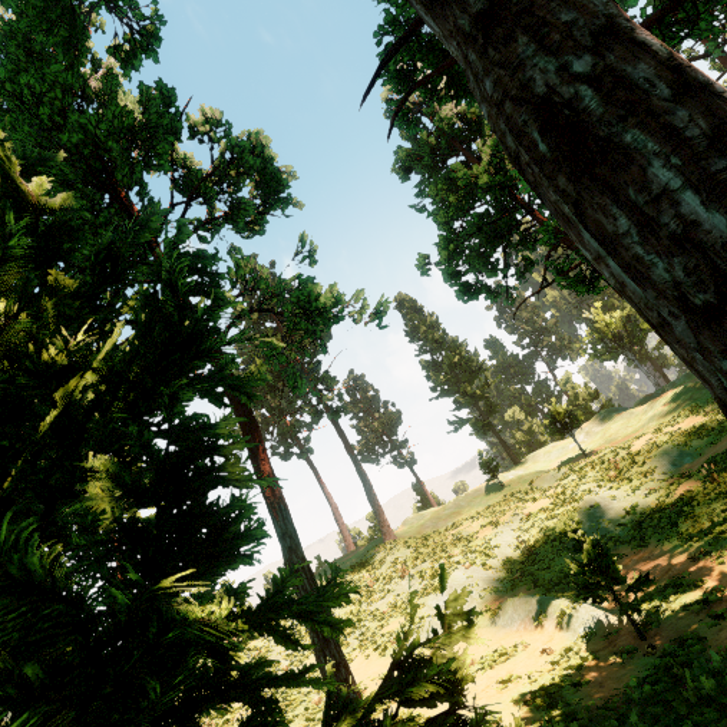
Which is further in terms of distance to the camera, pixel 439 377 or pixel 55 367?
pixel 439 377

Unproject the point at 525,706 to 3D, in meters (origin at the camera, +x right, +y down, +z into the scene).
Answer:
(4.13, 8.82, 11.98)

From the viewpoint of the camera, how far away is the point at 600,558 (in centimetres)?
1308

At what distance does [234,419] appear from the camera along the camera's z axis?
260 centimetres

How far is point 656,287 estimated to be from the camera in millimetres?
2043

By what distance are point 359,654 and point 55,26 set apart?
24.9 meters

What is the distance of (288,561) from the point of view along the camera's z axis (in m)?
10.3

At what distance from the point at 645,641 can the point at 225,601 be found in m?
15.3

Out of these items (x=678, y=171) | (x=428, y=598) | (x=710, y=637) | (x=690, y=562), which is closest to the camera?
(x=678, y=171)

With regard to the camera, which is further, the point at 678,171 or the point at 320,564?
the point at 320,564

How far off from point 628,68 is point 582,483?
2808 centimetres

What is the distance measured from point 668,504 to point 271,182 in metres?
21.0

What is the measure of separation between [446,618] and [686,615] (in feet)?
39.9

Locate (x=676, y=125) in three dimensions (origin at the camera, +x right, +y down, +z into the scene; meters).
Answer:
(1.25, -0.96, 1.91)

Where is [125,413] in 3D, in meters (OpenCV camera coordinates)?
(-1.51, 0.32, 2.83)

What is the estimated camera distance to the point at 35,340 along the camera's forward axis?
9.10ft

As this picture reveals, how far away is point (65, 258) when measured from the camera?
3514mm

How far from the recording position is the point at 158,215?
3.85 m

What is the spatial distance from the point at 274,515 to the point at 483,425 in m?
43.1

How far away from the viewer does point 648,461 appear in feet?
84.4

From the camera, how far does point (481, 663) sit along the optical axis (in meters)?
15.5

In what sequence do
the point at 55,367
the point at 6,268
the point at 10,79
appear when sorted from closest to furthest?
1. the point at 6,268
2. the point at 55,367
3. the point at 10,79

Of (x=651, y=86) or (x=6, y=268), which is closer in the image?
(x=651, y=86)
